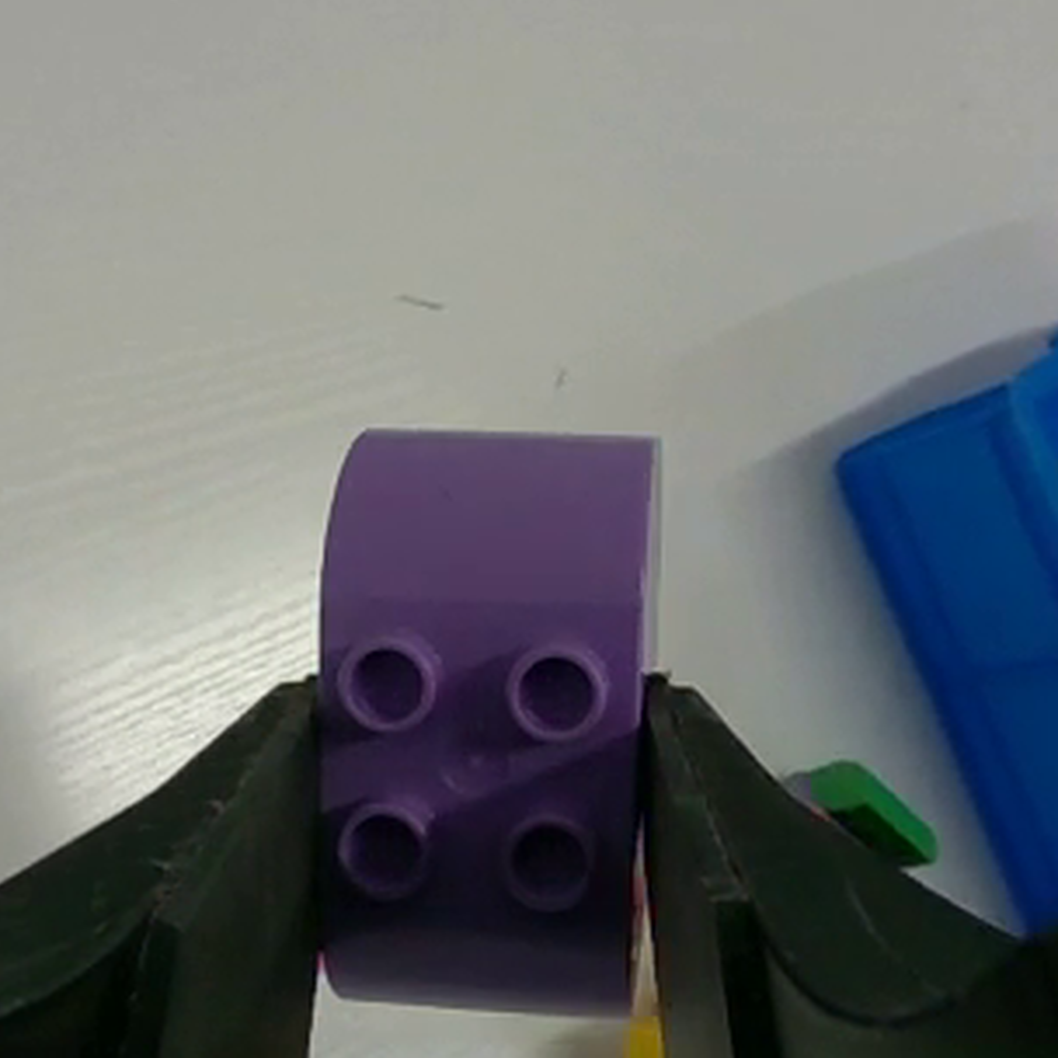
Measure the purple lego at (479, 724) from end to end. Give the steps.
True size ≈ 5.7 cm
Edge pixels: (464, 1003), (495, 437)
Size in pixels = √((495 - 464)² + (1003 - 437)²) = 567 px
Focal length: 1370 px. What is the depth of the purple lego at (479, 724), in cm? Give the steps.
Distance from the camera = focal length × true size / size in pixels = 1370 × 5.7 / 567 = 13.8 cm
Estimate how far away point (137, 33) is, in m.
0.37
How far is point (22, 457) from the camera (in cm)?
33.3
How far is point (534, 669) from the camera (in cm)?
13.0
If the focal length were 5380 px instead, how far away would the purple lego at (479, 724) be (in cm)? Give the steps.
Distance from the camera = focal length × true size / size in pixels = 5380 × 5.7 / 567 = 54.1 cm
